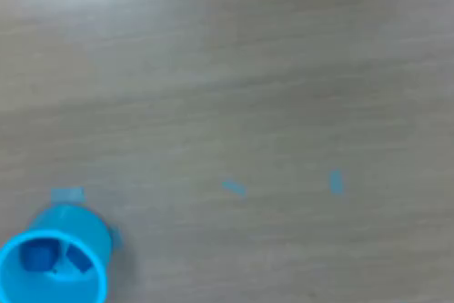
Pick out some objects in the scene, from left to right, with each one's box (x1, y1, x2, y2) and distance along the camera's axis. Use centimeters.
1. dark blue block: [20, 238, 60, 272], 51.9 cm
2. blue tape piece: [51, 187, 86, 203], 53.4 cm
3. dark blue block: [66, 245, 93, 273], 51.7 cm
4. blue tape piece: [110, 227, 124, 250], 54.8 cm
5. blue tape piece: [222, 179, 247, 197], 52.0 cm
6. blue tape piece: [329, 170, 344, 195], 51.2 cm

